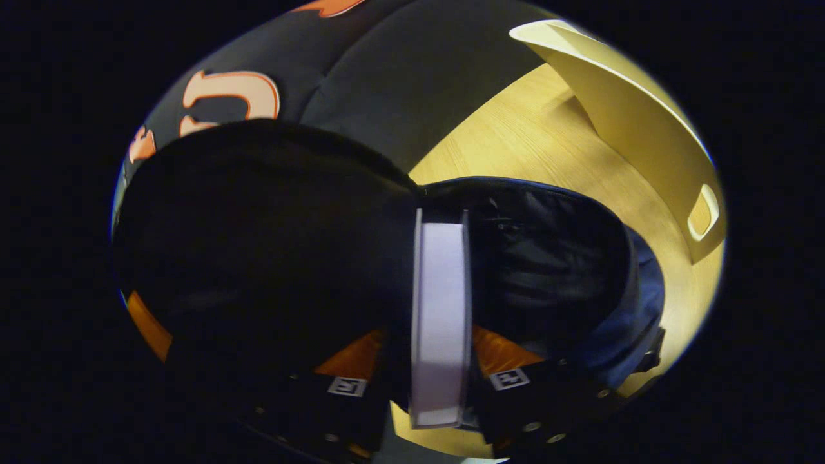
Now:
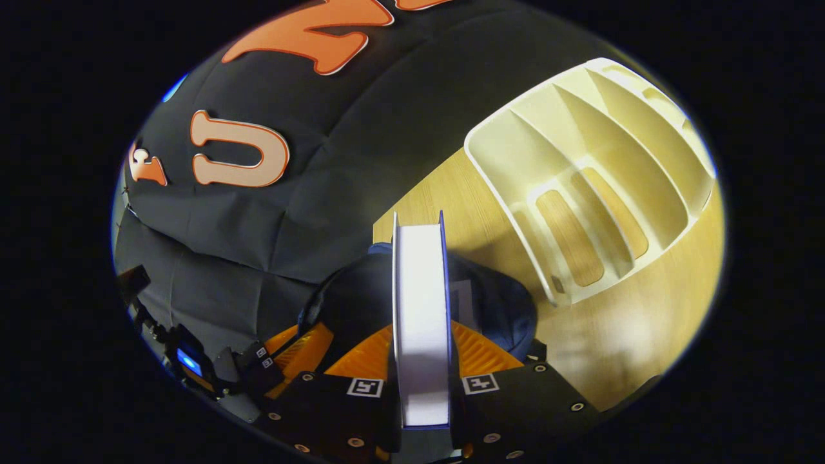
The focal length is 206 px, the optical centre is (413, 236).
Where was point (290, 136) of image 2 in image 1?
[281, 80]
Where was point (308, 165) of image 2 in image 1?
[302, 116]
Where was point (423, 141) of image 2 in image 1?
[445, 81]
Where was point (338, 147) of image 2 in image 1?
[339, 89]
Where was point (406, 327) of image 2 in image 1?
moved
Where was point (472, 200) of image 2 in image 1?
[517, 142]
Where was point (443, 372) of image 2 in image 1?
on the gripper
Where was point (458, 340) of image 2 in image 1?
on the gripper
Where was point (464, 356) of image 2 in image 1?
on the gripper
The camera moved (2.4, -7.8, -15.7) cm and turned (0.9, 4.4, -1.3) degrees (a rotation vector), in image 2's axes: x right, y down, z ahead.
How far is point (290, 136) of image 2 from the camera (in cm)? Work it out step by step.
In image 1: (281, 80)
Lens distortion: too large to triangulate
Estimated depth ~ 35.1 cm
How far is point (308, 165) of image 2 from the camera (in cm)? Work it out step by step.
In image 1: (302, 116)
Lens distortion: too large to triangulate
Estimated depth ~ 44.5 cm
